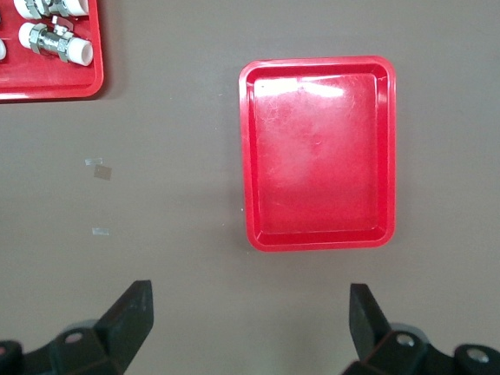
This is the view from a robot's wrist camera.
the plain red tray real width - 27 cm
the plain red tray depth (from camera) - 61 cm
